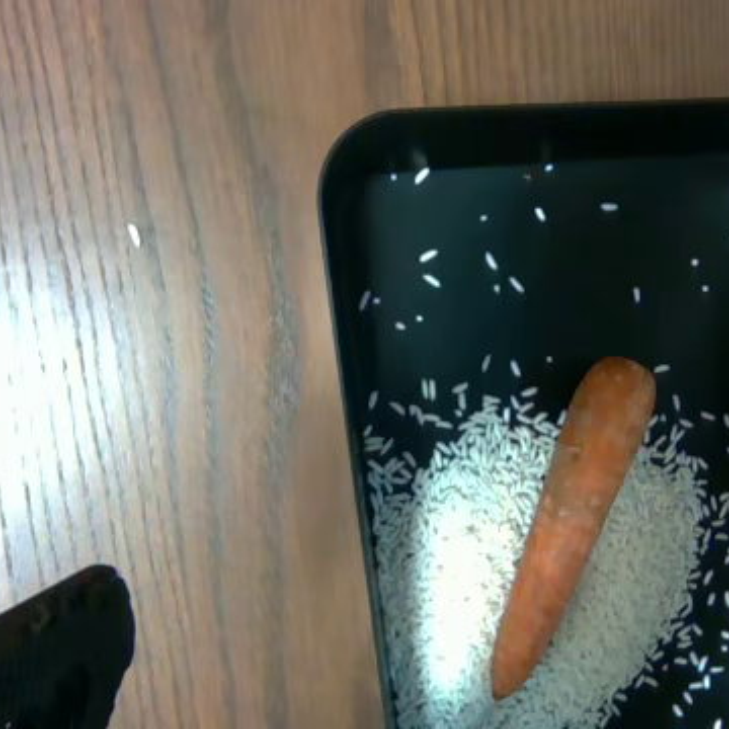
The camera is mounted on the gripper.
Operator: Which direction in the camera image, left or right, would you advise sending the gripper so it ends up farther from the carrot?
Robot: left
Operator: To tow the carrot further from the centre of the photo, which side of it should the rope be tied to, left or right?
Robot: right
